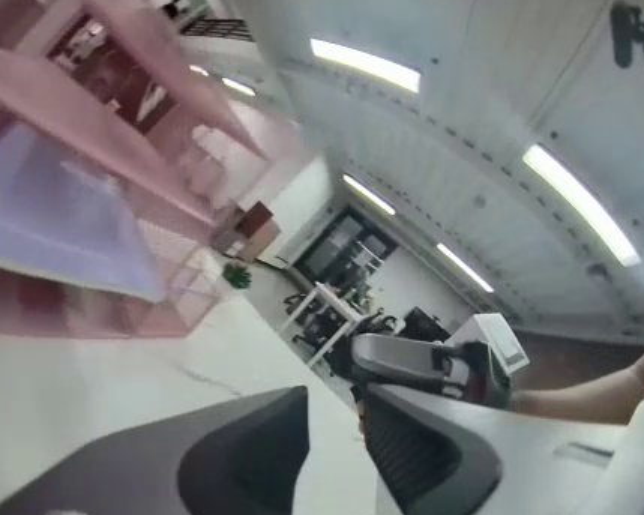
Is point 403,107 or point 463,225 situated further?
point 463,225

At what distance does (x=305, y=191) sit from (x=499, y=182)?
10.307ft

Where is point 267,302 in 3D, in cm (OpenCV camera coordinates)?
(-76.3, 62.7, 310.7)

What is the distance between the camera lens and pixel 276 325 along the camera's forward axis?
2.672 m

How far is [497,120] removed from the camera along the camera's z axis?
1.556 m

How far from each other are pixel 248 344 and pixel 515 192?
8.701 feet

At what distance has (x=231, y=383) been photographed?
26.6cm

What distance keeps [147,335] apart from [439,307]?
553.5 cm

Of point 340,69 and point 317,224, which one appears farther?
point 317,224

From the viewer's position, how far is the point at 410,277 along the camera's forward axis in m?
5.076

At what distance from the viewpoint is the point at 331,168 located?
4.298 metres

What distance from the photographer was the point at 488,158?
1957 mm

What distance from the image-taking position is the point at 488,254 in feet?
10.575

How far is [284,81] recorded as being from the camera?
3.261m

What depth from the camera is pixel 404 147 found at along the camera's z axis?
2944mm

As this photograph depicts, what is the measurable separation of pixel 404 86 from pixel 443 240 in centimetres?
292.6

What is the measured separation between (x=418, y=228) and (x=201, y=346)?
4.839 meters

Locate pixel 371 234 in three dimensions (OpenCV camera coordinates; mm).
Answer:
(1146, -532, 5213)

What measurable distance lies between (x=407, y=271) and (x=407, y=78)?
4209 millimetres

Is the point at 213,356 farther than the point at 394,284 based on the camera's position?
No

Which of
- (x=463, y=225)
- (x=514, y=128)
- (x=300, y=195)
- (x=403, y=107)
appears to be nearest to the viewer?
(x=514, y=128)

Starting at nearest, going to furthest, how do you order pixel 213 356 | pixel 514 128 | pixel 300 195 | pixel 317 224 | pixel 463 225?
pixel 213 356, pixel 514 128, pixel 463 225, pixel 300 195, pixel 317 224

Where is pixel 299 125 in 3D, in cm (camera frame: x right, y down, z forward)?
(-42.9, -249.3, 401.7)
